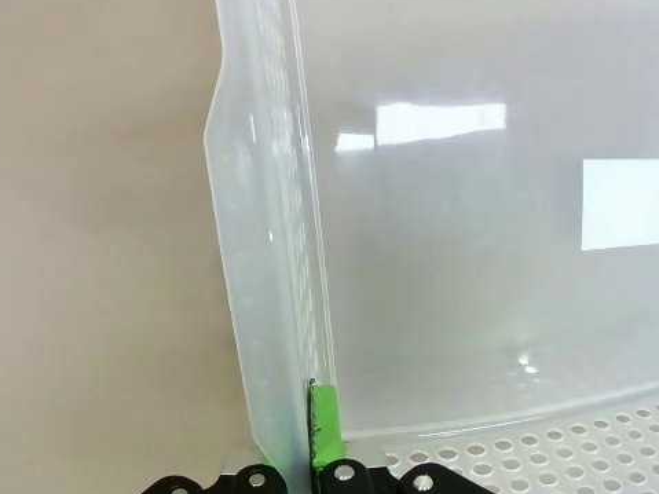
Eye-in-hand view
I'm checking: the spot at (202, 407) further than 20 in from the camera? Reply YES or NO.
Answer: NO
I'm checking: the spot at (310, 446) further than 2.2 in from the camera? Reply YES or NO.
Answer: YES
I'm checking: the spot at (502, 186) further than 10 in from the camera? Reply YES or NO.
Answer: NO
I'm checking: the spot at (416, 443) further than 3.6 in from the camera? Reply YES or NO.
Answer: YES
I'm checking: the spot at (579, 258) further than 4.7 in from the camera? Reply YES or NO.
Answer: YES
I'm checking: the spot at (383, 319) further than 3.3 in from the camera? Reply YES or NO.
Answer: YES
